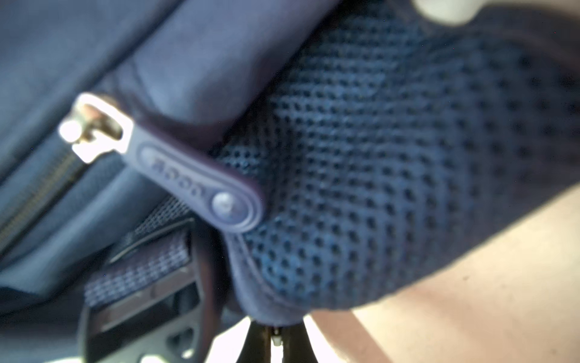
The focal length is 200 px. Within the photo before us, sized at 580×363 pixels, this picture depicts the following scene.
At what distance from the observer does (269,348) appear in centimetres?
6.3

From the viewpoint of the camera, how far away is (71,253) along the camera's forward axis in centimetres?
6.5

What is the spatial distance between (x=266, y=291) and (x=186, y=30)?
6.8 cm

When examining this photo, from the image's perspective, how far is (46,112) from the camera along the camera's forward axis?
0.05 m

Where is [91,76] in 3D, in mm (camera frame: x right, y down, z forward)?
(-47, -24, 49)

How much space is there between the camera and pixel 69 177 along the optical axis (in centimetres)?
5.6

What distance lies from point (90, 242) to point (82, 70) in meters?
0.05

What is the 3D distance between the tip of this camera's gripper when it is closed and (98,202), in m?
0.08

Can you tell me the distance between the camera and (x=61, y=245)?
62 millimetres

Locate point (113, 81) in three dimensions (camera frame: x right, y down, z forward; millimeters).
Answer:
(-41, -22, 48)

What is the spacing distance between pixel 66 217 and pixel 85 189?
0.01 metres

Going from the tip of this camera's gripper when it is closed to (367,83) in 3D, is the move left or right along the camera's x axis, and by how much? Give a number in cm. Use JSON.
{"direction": "right", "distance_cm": 2.1}

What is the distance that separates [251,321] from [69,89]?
82 millimetres

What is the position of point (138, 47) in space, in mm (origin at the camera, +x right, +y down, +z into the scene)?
(-35, -30, 48)

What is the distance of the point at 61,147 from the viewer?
5.4 centimetres

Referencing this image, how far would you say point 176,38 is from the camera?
1.85 inches

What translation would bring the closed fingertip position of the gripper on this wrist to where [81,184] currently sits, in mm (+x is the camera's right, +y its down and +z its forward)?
(-58, -50, -37)

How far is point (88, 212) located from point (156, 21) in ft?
0.18

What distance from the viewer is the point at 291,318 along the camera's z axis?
61mm

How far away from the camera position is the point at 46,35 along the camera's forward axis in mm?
47

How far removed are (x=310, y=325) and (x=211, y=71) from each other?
0.12 metres
